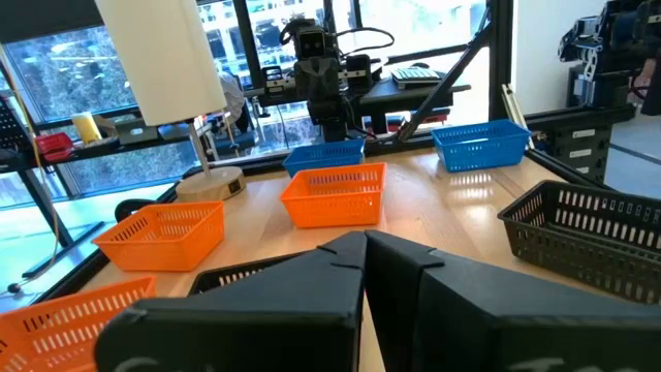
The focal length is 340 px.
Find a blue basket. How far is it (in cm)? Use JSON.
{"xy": [478, 146], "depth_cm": 61.3}
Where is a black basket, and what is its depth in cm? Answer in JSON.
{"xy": [212, 279], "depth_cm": 35.5}
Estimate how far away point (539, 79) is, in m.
2.102
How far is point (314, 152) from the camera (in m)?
0.714
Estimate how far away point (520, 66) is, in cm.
207.7
